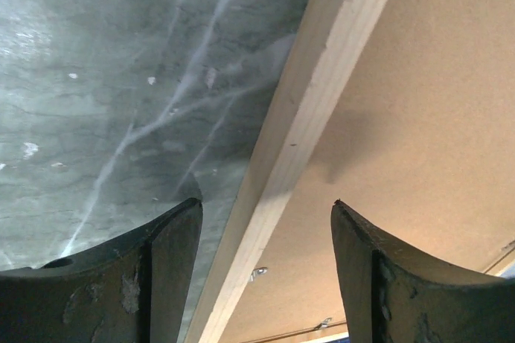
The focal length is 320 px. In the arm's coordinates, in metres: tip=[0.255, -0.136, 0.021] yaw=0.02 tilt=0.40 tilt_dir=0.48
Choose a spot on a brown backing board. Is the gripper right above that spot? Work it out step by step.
Brown backing board: pixel (455, 149)
Going straight down, the gripper lands at: (265, 204)
Gap right in the picture ≈ 0.116 m
Gap up in the picture ≈ 0.000 m
Picture right, in the arm's axes = (cos(yaw), sin(yaw)) = (cos(0.02), sin(0.02)) = (1.000, 0.020)
Picture up, in the arm's axes = (-sin(yaw), cos(yaw)) = (-0.020, 1.000)
Move = gap right × picture right + gap up × picture up = 0.116 × (1.000, 0.020) + 0.000 × (-0.020, 1.000) = (0.116, 0.002) m
Target = tip + move = (0.255, -0.136) + (0.116, 0.002) = (0.371, -0.134) m
Distance to move = √(0.116² + 0.002²) = 0.116 m
Lined up (within 0.02 m)? 0.116 ≥ 0.02, so no
